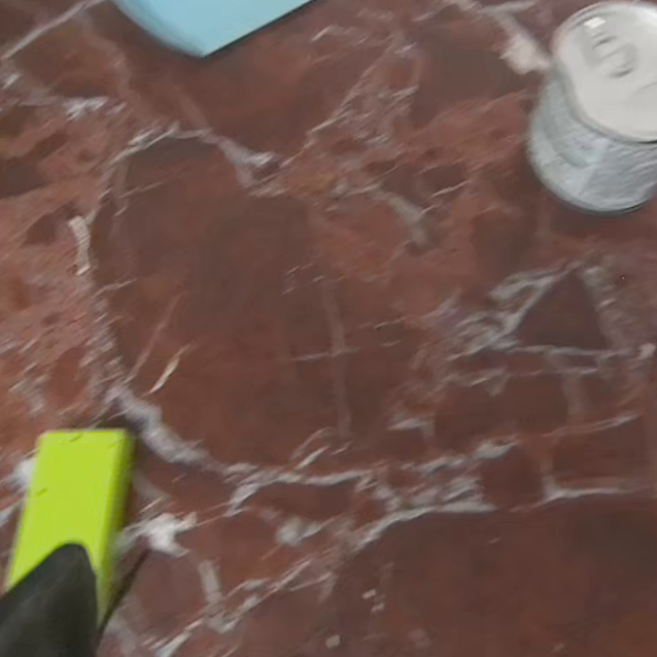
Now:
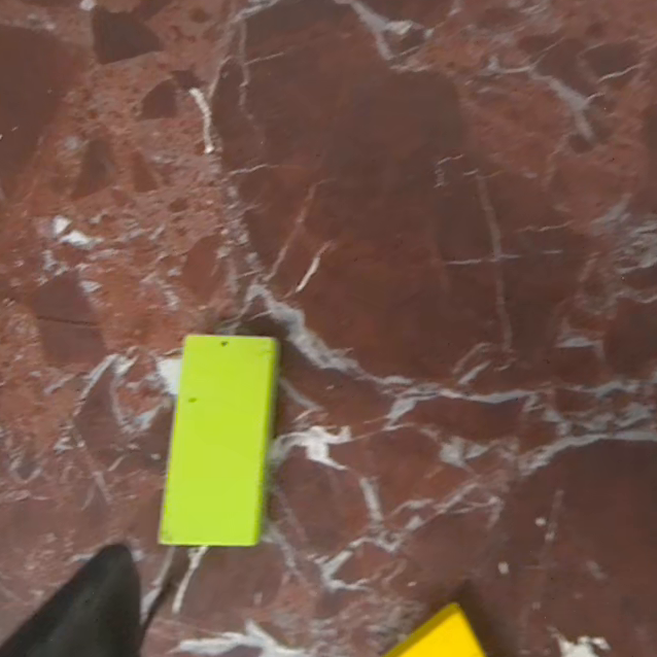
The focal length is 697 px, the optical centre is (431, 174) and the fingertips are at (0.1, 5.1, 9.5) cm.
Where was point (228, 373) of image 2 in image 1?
[77, 465]
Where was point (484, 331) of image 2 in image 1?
[324, 417]
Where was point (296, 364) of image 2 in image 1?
[148, 457]
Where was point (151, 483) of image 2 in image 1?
[0, 577]
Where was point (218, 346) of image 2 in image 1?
[70, 441]
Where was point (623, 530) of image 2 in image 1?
[447, 598]
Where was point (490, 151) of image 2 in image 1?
[335, 260]
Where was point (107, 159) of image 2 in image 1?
out of view
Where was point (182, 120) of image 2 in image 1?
[61, 246]
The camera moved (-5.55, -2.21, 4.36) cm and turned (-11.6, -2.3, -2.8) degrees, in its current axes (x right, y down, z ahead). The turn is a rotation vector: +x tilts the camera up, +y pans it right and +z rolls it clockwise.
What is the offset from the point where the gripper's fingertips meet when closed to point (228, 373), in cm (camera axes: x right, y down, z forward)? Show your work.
In image 1: (77, 465)
Lens distortion: small
With the camera's turn undone = (77, 465) rotated by (11.6, 2.3, 2.8) degrees = (121, 291)
Parallax in x = 121 − 228 = -107 px
Pixels from centre = 121 − 431 = -310 px
Depth = (focal length × move right − pixels from centre × move ahead) / parallax = (697 × (-5.55) − (-310) × 4.36) / (-107) = (-3868.35 − (-1351.6)) / (-107) = -2516.75 / (-107) = 23.5 cm
Right of the camera ≈ -6.9 cm
Down from the camera ≈ 6.3 cm
From the fingertips = (right, down, depth) − fingertips = (-6.9, 6.3, 23.5) − (0.1, 5.1, 9.5) = (-7.0, 1.2, 14.0) cm
Between the fingers? no
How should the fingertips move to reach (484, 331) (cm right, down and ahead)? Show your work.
In image 1: (324, 417)
Lens distortion: small
With the camera's turn undone = (324, 417) rotated by (11.6, 2.3, 2.8) degrees = (349, 262)
Parallax in x = 349 − 484 = -135 px
Pixels from centre = 349 − 431 = -82 px
Depth = (focal length × move right − pixels from centre × move ahead) / parallax = (697 × (-5.55) − (-82) × 4.36) / (-135) = (-3868.35 − (-357.52)) / (-135) = -3510.83 / (-135) = 26.0 cm
Right of the camera ≈ 2.0 cm
Down from the camera ≈ 5.5 cm
From the fingertips = (right, down, depth) − fingertips = (2.0, 5.5, 26.0) − (0.1, 5.1, 9.5) = (1.9, 0.4, 16.5) cm
Between the fingers? no
